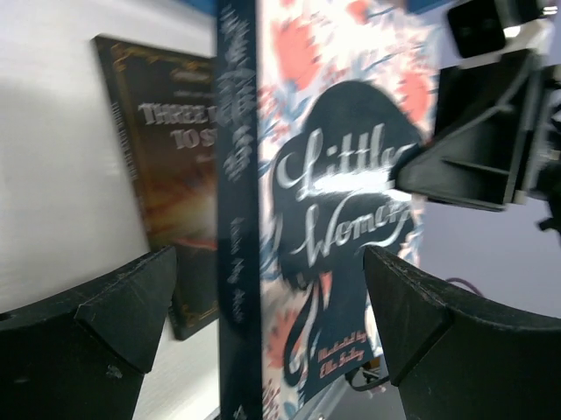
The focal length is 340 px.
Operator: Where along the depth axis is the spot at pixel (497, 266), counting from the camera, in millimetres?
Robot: 681 mm
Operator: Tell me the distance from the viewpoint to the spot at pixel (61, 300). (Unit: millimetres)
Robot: 87 mm
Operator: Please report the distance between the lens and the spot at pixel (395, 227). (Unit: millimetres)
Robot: 197 mm
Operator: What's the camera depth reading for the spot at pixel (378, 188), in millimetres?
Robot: 183 mm
